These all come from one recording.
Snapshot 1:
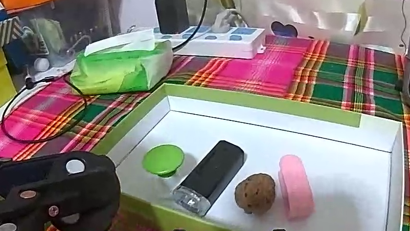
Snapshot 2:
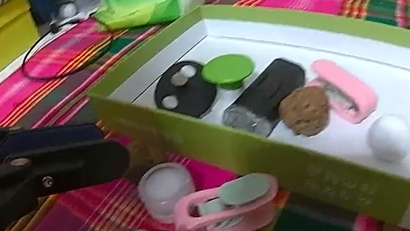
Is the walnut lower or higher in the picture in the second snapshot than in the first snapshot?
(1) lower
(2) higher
2
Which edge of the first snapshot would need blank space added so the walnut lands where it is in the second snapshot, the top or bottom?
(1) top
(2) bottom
2
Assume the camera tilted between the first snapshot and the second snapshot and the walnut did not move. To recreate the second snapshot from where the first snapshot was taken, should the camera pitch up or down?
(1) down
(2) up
1
